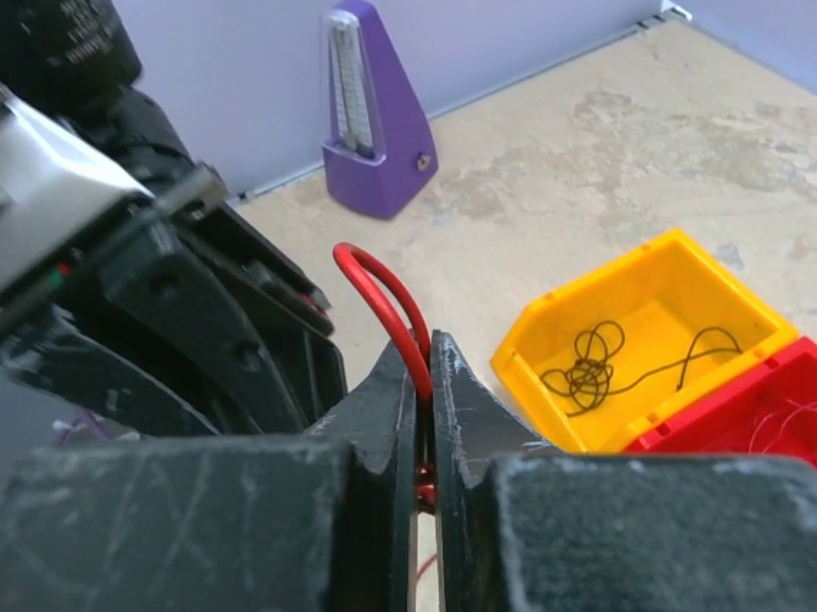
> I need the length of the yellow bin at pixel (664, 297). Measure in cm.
17.9 centimetres.
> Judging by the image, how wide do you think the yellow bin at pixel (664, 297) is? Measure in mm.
119 millimetres.
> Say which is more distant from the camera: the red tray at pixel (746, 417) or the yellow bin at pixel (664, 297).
The yellow bin.
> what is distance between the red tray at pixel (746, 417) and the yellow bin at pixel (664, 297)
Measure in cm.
12.1 centimetres.
